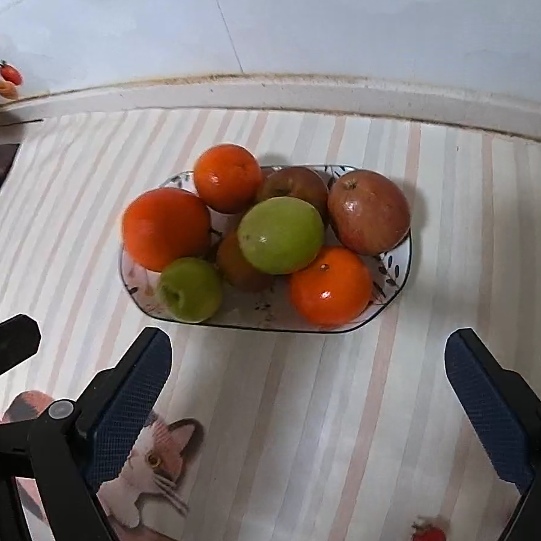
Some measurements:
The real width of the green fruit near 280,235 is roughly 5.8 centimeters.
Between the green fruit near 280,235 and the patterned plate, the one that lies farther from the camera is the patterned plate.
